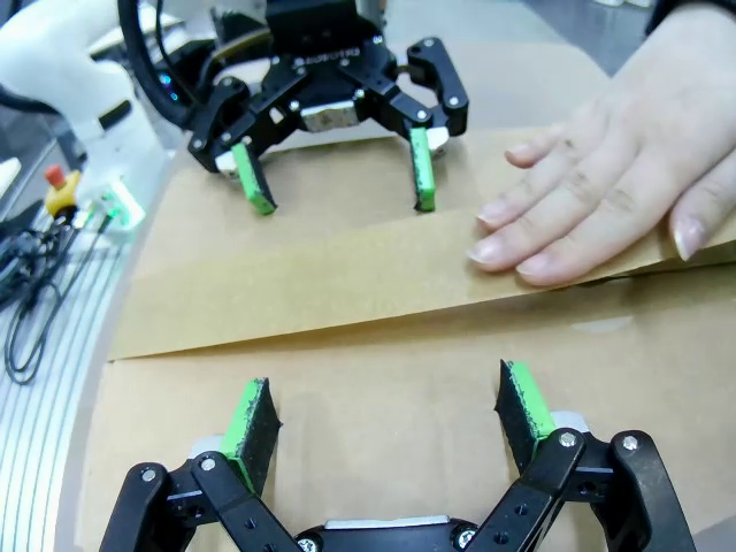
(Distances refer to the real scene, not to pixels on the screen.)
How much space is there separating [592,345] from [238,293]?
15.7 cm

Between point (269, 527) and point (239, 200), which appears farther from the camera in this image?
point (239, 200)

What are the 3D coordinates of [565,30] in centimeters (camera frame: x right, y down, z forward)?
(145.0, -187.0, 245.6)

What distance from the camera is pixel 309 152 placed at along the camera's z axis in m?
0.25

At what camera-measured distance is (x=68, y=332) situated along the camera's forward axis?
493 millimetres

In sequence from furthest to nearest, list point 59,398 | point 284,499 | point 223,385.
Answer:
point 59,398 > point 223,385 > point 284,499

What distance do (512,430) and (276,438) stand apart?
83mm

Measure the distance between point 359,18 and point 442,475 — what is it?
0.23 metres

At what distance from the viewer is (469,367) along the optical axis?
0.514 ft

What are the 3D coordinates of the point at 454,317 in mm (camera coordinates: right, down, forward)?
(36, 14, 173)

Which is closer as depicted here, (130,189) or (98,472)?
(98,472)

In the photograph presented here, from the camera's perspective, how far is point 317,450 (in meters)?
0.14

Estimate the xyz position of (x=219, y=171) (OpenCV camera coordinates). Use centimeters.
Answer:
(-8.8, -6.6, 23.2)

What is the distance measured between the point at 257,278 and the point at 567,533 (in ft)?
0.54

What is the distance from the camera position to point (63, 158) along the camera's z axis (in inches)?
72.18

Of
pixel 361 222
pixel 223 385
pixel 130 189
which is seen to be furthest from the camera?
pixel 130 189

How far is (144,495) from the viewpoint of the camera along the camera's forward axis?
80 millimetres

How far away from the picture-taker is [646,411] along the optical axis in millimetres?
138

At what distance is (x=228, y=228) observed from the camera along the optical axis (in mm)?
222

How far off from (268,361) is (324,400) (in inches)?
1.25

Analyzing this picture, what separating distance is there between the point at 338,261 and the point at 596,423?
0.418 ft

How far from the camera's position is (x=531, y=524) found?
0.07 meters

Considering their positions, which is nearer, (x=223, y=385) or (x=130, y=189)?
(x=223, y=385)
